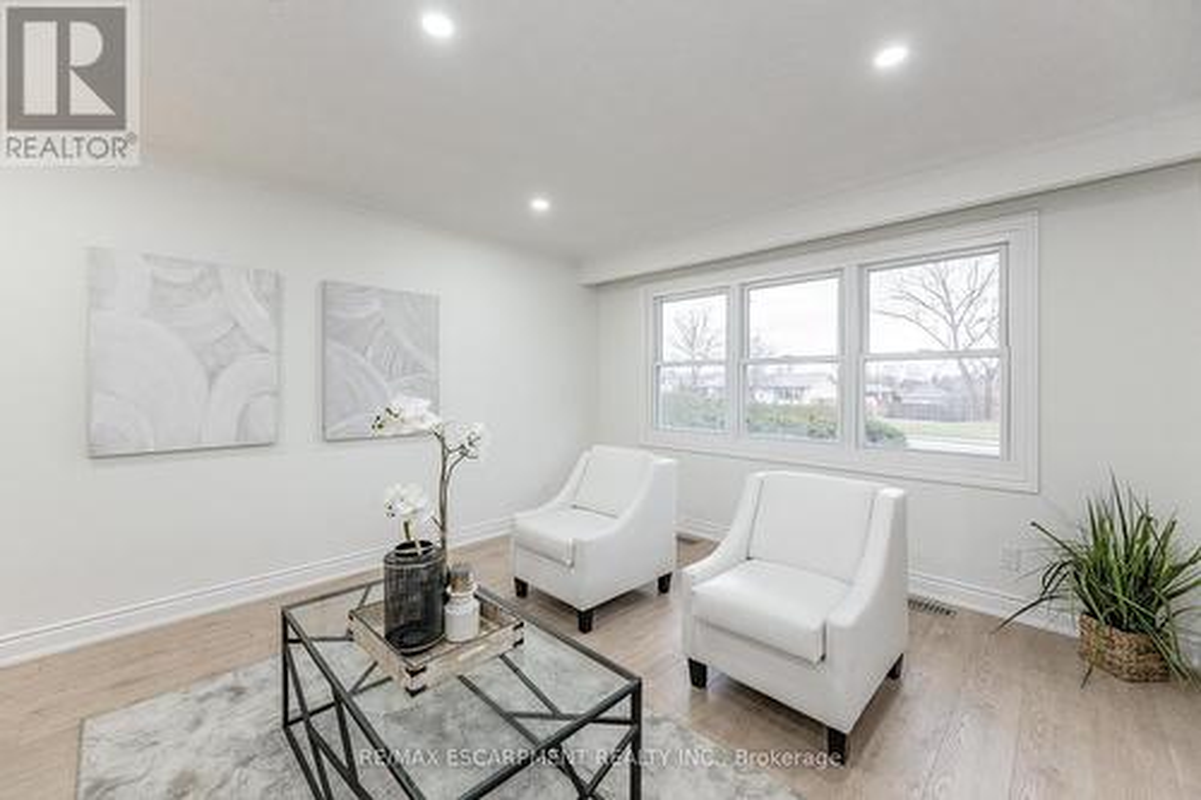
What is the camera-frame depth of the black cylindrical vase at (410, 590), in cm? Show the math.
Edges: (412, 541), (416, 652)
Actual size across the line of sight ≈ 35.7 cm
Apparent size = √((416 - 412)² + (652 - 541)²) = 111 px
Focal length ≈ 490 px
Depth = focal length × actual size / apparent size = 490 × 35.7 / 111 = 157.6 cm
